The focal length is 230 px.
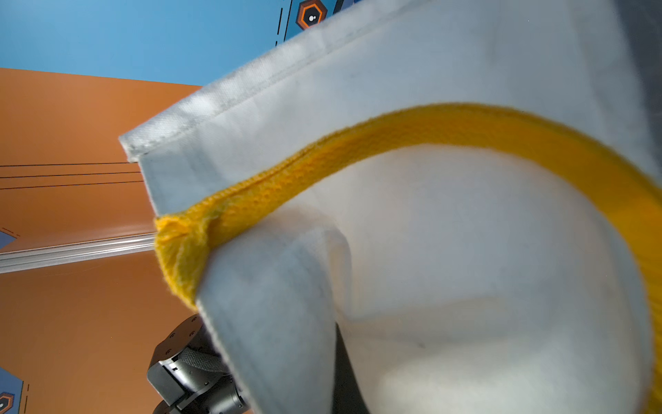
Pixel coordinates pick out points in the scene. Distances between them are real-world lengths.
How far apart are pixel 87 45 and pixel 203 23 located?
0.151 metres

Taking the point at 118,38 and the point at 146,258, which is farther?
the point at 146,258

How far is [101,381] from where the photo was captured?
65.9 cm

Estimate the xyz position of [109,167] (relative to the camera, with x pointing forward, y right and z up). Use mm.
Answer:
(503, -465, 72)

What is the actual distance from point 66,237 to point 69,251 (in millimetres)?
77

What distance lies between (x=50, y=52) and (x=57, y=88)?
6.8 cm

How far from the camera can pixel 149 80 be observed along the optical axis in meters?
0.363

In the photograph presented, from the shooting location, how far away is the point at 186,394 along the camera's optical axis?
0.267 m

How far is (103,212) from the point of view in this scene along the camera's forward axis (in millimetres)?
634

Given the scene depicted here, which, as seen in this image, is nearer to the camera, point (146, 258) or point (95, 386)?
point (95, 386)

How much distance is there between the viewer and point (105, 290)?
2.499 ft

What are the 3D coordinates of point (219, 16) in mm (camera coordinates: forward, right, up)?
(318, -144, 238)

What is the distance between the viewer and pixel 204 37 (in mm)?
334

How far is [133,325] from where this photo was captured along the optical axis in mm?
742

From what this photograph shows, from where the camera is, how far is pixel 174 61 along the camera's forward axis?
0.351 meters

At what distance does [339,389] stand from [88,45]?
466 mm

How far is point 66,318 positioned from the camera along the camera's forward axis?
2.290 feet

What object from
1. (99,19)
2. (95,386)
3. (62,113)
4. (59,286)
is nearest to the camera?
(99,19)

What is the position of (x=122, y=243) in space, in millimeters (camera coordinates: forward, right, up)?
(805, -699, -133)

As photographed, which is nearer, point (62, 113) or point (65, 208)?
point (62, 113)

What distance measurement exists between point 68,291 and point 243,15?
3.113 feet

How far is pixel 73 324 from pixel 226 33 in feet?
2.989

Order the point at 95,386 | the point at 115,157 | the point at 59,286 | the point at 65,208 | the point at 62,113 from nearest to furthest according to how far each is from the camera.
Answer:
the point at 62,113, the point at 115,157, the point at 65,208, the point at 95,386, the point at 59,286
